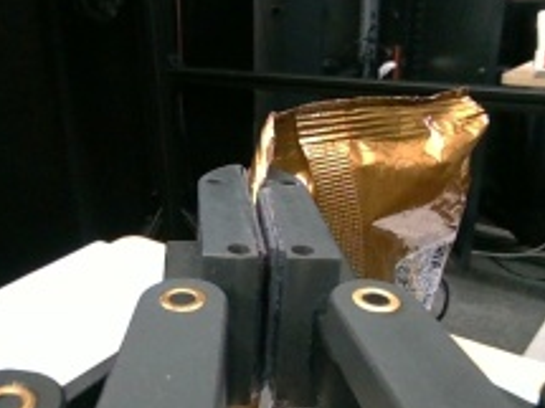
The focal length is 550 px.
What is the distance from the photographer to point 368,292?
75mm

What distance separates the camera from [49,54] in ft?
4.241

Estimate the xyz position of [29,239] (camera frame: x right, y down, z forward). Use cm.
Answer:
(-62.9, 9.3, 135.8)

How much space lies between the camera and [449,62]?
167.8 cm

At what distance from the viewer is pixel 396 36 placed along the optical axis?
78.08 inches

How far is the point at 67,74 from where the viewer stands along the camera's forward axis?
134.6 cm

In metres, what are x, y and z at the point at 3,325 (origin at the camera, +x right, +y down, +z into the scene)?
(-0.279, 0.127, 0.542)

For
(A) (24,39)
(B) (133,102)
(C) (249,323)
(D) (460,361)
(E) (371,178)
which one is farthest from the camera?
(B) (133,102)

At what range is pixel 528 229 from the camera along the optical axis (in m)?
2.002

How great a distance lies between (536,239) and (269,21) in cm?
119.7

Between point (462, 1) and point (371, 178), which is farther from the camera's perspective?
point (462, 1)

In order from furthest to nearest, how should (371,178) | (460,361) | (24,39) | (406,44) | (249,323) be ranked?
(406,44)
(24,39)
(371,178)
(249,323)
(460,361)

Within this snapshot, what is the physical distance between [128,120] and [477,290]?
126.1 cm

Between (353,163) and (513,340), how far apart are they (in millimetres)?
1744

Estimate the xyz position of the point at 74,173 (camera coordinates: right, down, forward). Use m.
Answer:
(-0.534, -0.082, 1.432)

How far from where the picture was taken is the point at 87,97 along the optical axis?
4.637 ft

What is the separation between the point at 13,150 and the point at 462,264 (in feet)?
5.093

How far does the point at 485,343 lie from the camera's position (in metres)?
1.680

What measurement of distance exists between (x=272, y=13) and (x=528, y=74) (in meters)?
0.657

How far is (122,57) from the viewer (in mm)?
1475

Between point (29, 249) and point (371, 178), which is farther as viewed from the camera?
point (29, 249)

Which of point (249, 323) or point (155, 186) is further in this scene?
point (155, 186)
